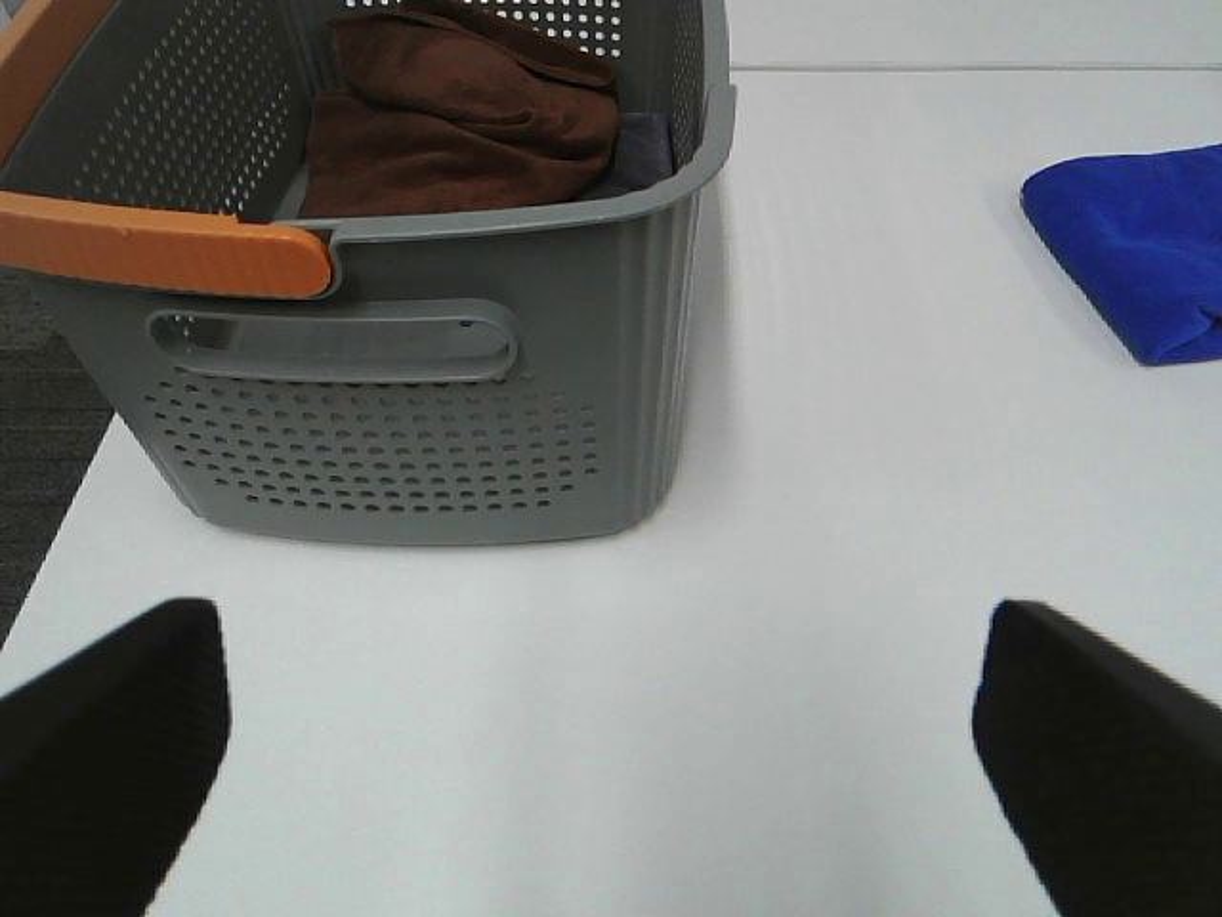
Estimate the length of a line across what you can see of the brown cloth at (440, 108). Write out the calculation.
Actual size ~ 21.3 cm
Endpoints: (314, 108), (617, 108)
Apparent size = 617 - 314 = 303 px
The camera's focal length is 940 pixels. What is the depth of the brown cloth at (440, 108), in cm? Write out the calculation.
Depth = focal length * actual size / apparent size = 940 * 21.3 / 303 = 66.1 cm
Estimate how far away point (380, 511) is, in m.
0.440
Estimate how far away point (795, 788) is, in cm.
38.4
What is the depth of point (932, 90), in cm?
70.4
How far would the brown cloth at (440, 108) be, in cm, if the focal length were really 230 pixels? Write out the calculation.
Depth = focal length * actual size / apparent size = 230 * 21.3 / 303 = 16.2 cm
